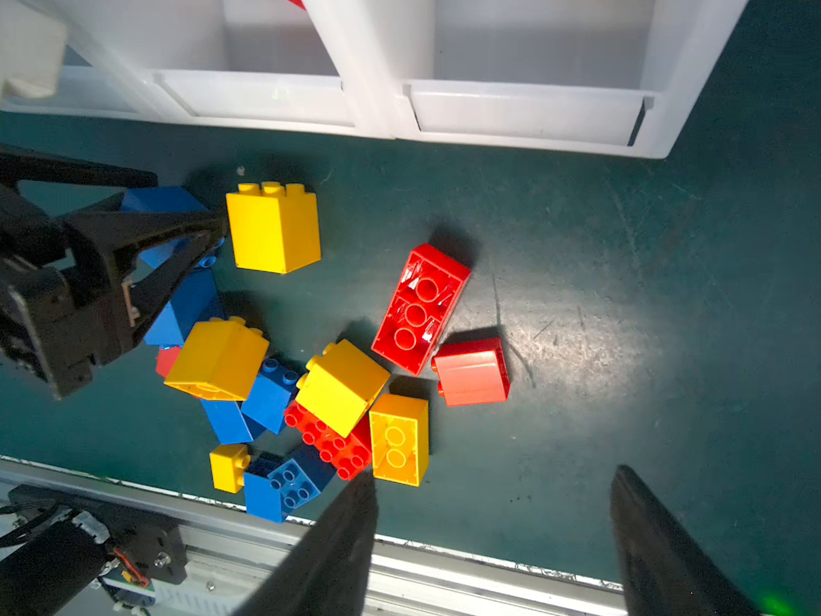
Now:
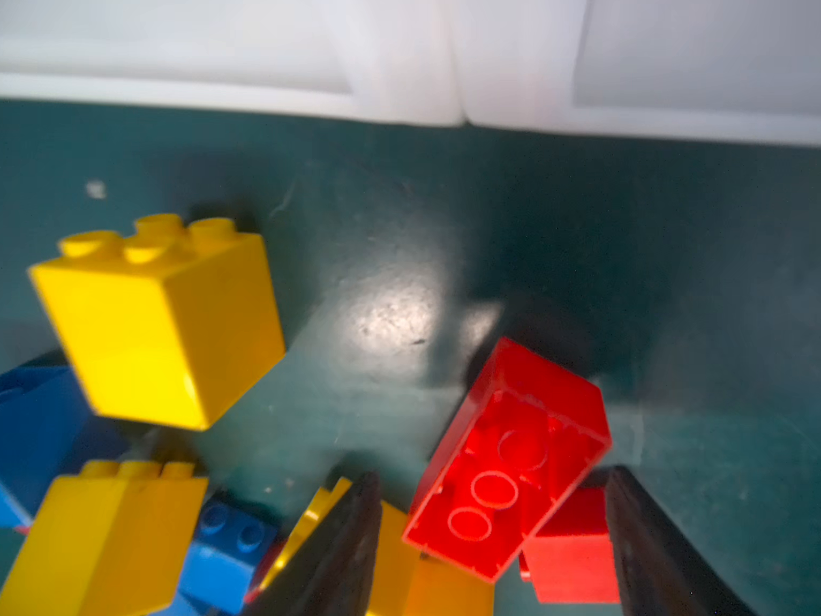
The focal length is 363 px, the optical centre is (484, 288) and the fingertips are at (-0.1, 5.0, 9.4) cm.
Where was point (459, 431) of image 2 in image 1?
[400, 289]
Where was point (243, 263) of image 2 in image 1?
[307, 204]
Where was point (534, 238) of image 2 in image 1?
[438, 195]
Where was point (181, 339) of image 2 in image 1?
[282, 228]
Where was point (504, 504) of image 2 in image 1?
[420, 324]
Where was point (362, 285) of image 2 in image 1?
[361, 221]
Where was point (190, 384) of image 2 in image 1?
[282, 251]
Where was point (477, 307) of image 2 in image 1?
[414, 233]
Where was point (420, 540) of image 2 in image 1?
[380, 349]
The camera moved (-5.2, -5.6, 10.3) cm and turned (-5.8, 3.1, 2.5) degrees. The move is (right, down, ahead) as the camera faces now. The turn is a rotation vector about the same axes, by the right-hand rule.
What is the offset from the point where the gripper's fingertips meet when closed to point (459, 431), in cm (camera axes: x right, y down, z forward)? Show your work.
Same point in image 1: (400, 289)
Lens distortion: small
Corrected for the turn = (400, 289) rotated by (5.8, -3.1, -2.5) degrees = (378, 256)
Shift in y = 256 − 431 = -175 px
Pixels from centre = 256 − 288 = -32 px
Depth = (focal length × move down − pixels from centre × move ahead) / shift = (363 × (-5.6) − (-32) × 10.3) / (-175) = (-2032.8 − (-329.6)) / (-175) = -1703.2 / (-175) = 9.7 cm
Right of the camera ≈ -0.7 cm
Down from the camera ≈ 3.6 cm
From the fingertips = (right, down, depth) − fingertips = (-0.7, 3.6, 9.7) − (-0.1, 5.0, 9.4) = (-0.6, -1.4, 0.3) cm
Between the fingers? maybe
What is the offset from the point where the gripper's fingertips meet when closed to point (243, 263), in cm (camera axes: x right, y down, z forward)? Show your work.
Same point in image 1: (307, 204)
Lens distortion: small, but non-square pixels can throw off triangulation
Depth ≈ 9.7 cm
Right of the camera = (x − centre x) × depth / focal length = (243 − 484) × 9.7 / 363 = -6.4 cm
Down from the camera = (y − centre y) × depth / focal length = (263 − 288) × 9.7 / 363 = -0.7 cm
From the fingertips = (right, down, depth) − fingertips = (-6.4, -0.7, 9.7) − (-0.1, 5.0, 9.4) = (-6.3, -5.7, 0.3) cm
Between the fingers? no
